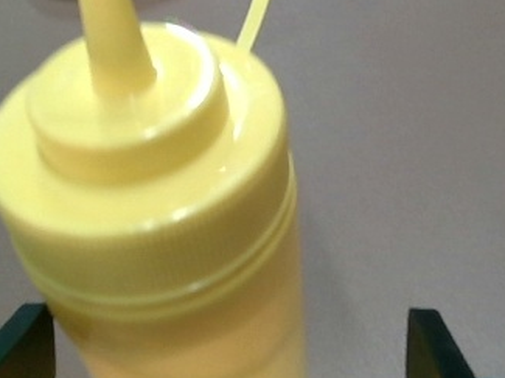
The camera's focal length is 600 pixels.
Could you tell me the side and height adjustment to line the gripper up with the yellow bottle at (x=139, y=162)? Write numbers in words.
Left: one centimetre, up: five centimetres.
